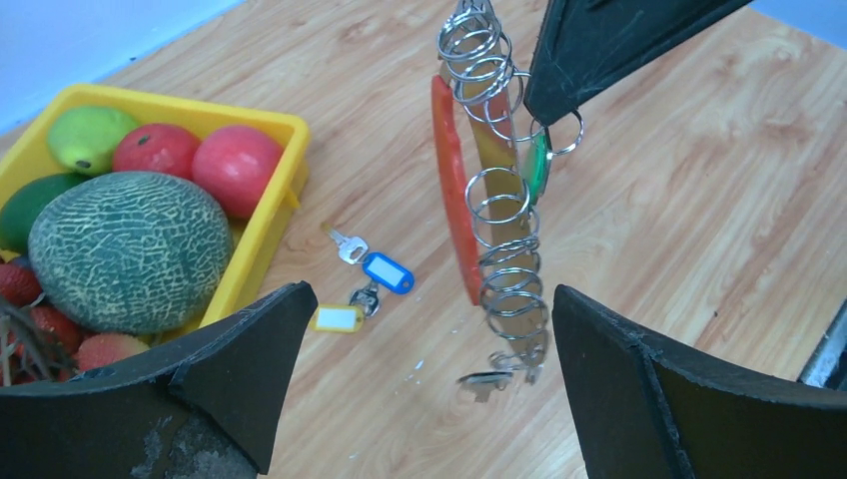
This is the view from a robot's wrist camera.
Comparing the green tag @ column 540, row 165 and the keys @ column 351, row 246, the object at the smaller distance from the gripper's fingertips is the green tag.
To reach the blue tag @ column 388, row 272, the green tag @ column 540, row 165 would have to move horizontally in the image, toward the left.
Camera depth of the green tag @ column 540, row 165 relative to the melon @ column 130, row 250: closer.
Moving the green tag @ column 540, row 165 over to the melon @ column 130, row 250 requires a horizontal shift in the frame to the left.
The correct sideways move for the gripper to avoid the yellow tag @ column 336, row 317 is to the right.
Relative to the green tag @ column 540, row 165, the blue tag @ column 388, row 272 in camera depth is farther.
